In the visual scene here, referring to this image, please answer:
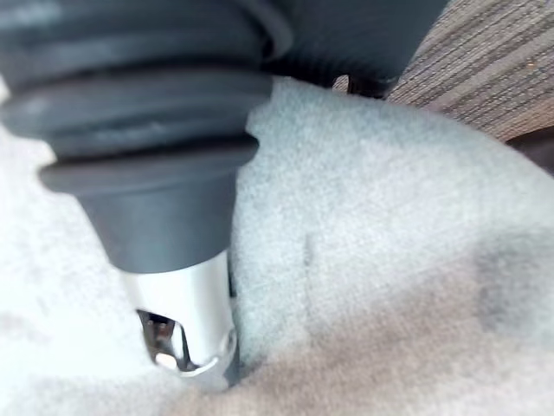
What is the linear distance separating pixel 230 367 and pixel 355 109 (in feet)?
0.274

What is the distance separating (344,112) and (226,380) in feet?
0.275

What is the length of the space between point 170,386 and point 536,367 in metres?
0.122

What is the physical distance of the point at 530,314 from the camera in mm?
95

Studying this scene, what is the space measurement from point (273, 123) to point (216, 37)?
1.21 inches

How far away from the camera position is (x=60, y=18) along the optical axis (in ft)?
0.137

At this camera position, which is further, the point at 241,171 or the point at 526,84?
the point at 526,84

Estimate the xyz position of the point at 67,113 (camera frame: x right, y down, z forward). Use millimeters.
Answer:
(-36, -19, 46)

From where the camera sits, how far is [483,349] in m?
0.092

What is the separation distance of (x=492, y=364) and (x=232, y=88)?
12.1 cm

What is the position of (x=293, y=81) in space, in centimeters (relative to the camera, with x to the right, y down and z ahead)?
(0.6, -3.7, 7.1)

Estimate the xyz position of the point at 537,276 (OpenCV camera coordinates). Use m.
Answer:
(0.102, 0.022, 0.098)

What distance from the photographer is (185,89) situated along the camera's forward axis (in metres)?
0.047

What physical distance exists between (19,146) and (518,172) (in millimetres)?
185

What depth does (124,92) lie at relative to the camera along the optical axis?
62mm

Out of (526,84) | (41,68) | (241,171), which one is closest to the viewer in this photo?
(41,68)

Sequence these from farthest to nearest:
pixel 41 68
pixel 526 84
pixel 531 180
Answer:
pixel 526 84, pixel 531 180, pixel 41 68

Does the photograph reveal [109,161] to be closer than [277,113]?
Yes

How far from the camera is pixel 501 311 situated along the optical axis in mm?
96

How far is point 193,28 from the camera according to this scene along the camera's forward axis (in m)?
0.043

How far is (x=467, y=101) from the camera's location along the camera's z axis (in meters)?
0.479

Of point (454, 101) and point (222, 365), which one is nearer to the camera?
point (222, 365)

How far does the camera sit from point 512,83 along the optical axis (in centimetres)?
44.5
